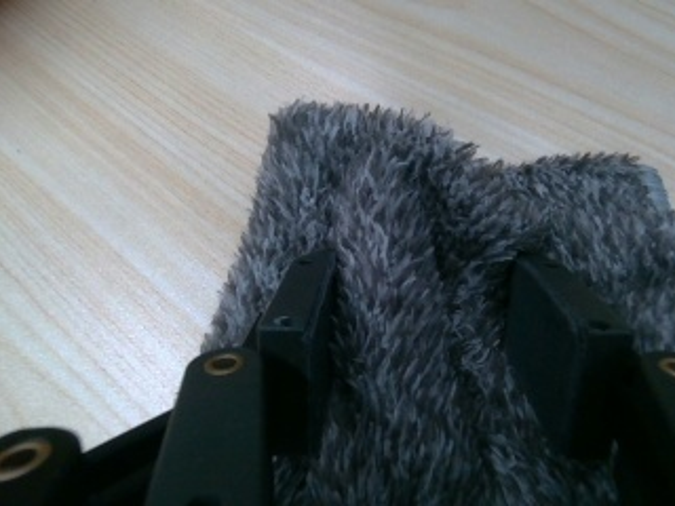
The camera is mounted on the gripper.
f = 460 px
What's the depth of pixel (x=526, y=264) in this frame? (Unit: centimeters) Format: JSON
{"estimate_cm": 8.1}
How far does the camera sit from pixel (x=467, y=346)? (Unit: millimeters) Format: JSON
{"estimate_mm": 85}
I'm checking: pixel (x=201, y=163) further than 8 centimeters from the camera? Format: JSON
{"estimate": true}
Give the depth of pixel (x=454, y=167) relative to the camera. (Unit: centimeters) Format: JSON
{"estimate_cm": 9.3}
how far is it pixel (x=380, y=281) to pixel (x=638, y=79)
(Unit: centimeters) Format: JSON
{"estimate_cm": 11.0}
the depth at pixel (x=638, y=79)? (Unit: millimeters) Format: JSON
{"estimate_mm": 130}
